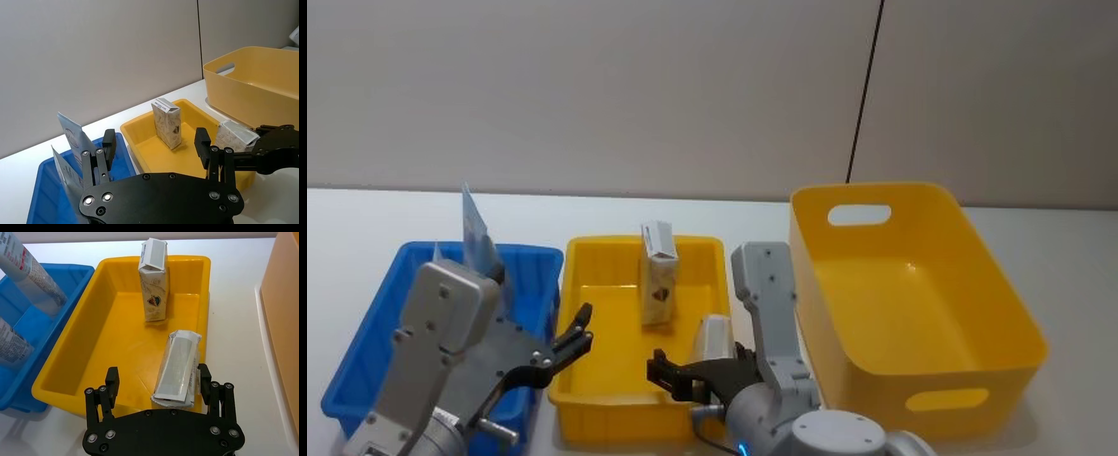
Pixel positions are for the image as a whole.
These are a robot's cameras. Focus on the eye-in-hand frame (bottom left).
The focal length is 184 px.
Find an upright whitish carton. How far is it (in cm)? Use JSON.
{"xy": [153, 284], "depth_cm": 24.4}
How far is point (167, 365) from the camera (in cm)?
14.7
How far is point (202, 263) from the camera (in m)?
0.28
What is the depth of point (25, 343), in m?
0.27
